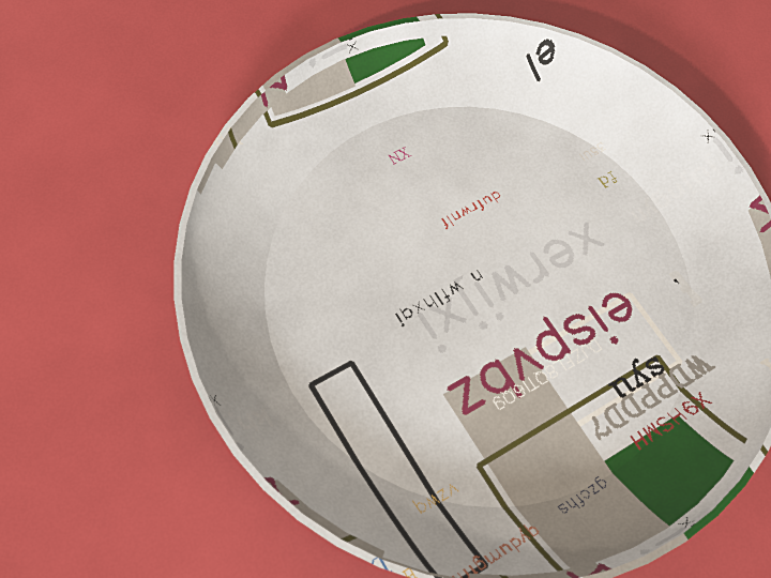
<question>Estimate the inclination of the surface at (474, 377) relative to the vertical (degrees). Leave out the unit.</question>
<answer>90</answer>
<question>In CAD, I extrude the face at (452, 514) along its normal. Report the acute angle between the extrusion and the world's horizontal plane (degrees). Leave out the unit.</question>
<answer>64</answer>
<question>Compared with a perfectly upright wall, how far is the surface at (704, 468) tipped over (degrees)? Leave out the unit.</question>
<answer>54</answer>
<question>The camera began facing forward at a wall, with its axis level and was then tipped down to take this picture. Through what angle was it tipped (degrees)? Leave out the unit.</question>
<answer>66</answer>
